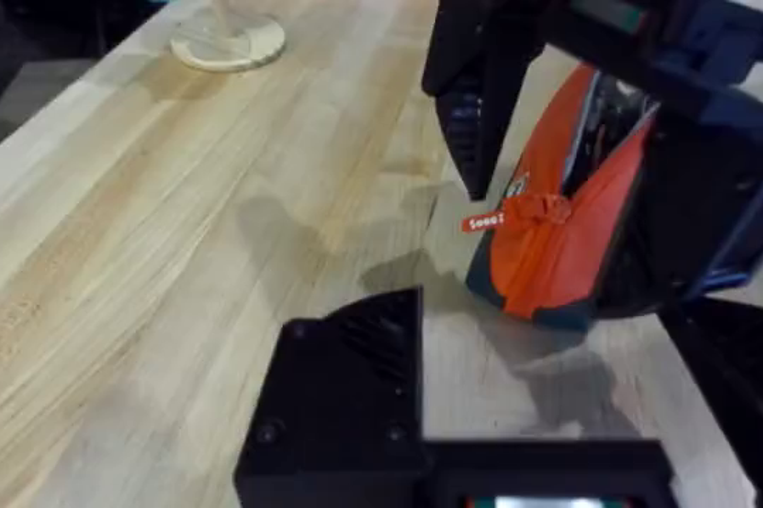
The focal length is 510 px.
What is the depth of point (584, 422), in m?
0.27
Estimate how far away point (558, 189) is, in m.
0.25
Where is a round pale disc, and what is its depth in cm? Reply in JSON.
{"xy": [211, 51], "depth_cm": 45.5}
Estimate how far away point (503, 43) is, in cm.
22.3
